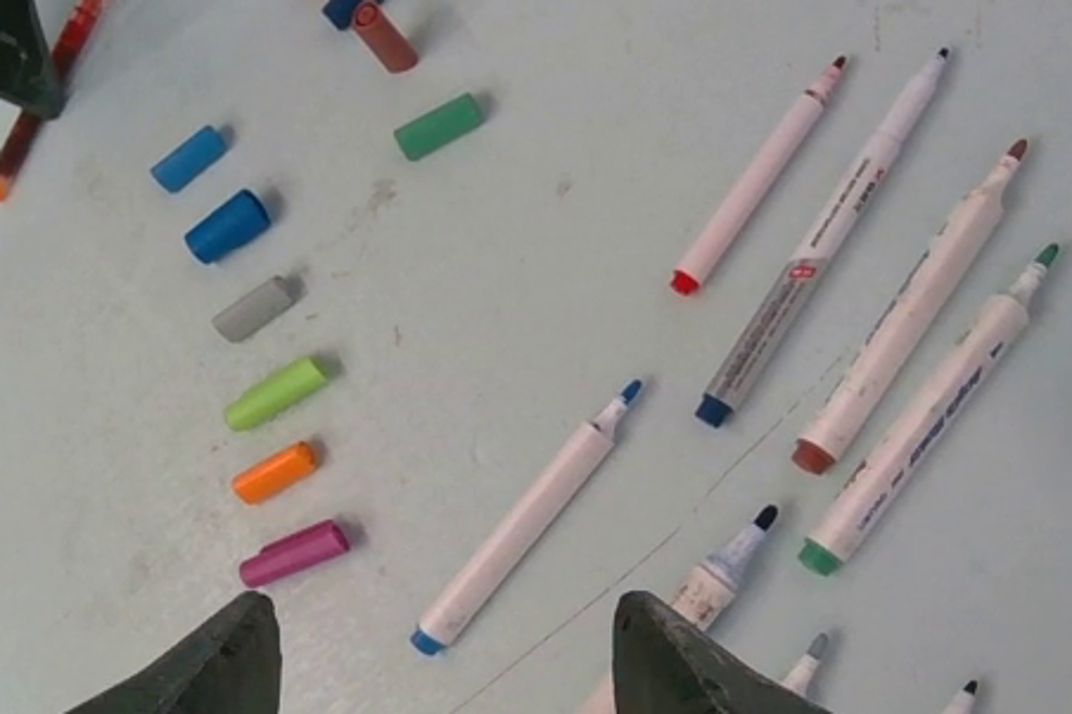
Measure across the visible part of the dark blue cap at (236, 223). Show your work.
True size ≈ 3.2 cm
Endpoints: (196, 254), (262, 204)
Apparent size = sqrt((262 - 196)^2 + (254 - 204)^2) = 83 px
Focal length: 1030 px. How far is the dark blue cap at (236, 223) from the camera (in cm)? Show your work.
Depth = focal length * true size / apparent size = 1030 * 3.2 / 83 = 39.7 cm
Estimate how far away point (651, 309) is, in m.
0.332
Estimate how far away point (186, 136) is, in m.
0.423
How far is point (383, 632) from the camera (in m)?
0.351
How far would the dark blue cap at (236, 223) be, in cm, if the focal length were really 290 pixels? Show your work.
Depth = focal length * true size / apparent size = 290 * 3.2 / 83 = 11.2 cm
